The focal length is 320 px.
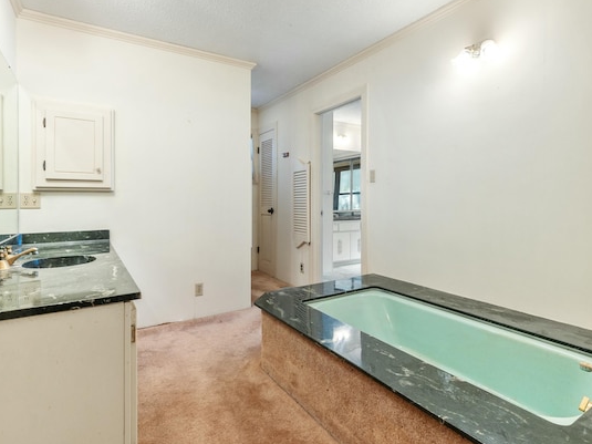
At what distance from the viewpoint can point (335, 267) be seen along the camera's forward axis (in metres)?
5.33

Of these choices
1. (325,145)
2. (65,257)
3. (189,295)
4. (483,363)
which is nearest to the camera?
(483,363)

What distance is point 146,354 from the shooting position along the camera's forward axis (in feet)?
7.38

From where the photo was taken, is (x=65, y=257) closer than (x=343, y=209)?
Yes

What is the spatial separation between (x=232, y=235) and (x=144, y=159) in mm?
998

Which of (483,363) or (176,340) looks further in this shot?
(176,340)

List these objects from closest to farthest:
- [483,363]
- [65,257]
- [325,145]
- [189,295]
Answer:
[483,363]
[65,257]
[189,295]
[325,145]

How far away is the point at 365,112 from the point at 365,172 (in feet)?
1.76

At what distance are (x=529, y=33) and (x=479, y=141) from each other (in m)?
0.62

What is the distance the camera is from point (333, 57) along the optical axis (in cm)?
301

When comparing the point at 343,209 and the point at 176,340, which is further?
the point at 343,209

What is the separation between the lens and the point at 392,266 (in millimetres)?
2706

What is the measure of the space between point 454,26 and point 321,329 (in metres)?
2.20

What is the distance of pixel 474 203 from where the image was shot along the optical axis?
2.13 m

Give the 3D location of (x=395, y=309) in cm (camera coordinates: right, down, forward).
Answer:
(64, 56, 207)

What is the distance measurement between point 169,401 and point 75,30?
8.71 ft

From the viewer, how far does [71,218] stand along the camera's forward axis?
246 cm

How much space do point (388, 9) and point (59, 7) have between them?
7.44 feet

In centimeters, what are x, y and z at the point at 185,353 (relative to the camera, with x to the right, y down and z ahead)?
(-76, 91, 226)

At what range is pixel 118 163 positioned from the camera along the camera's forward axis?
260cm

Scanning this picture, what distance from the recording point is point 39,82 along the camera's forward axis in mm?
2340

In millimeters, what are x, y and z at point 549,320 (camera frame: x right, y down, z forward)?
(1291, 501, 1614)

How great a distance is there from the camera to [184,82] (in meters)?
2.85
